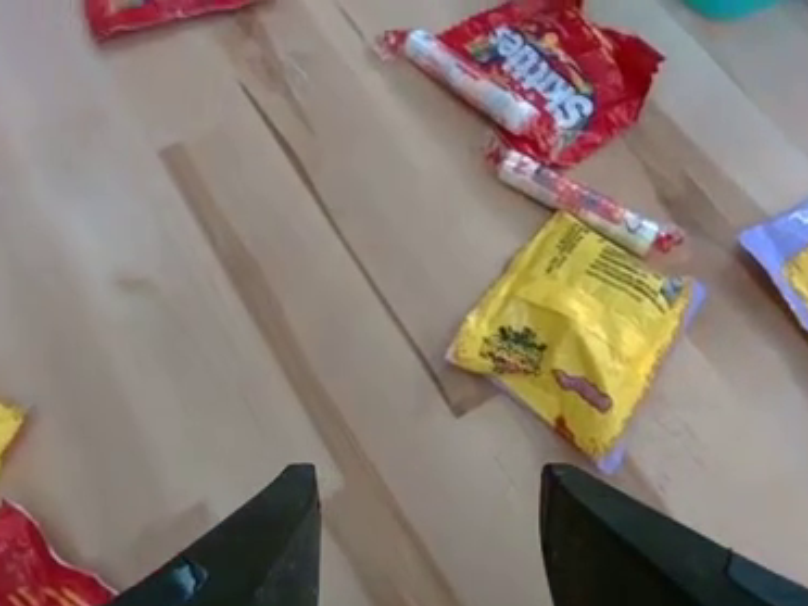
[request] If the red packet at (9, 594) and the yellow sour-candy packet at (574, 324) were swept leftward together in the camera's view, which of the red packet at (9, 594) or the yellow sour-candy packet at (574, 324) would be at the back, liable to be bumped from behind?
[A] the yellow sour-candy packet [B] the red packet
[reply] A
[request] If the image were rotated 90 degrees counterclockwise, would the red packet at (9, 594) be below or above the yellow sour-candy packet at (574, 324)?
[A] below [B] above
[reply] A
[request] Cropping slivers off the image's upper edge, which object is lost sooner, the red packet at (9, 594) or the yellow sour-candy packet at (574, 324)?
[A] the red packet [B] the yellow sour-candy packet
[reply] B
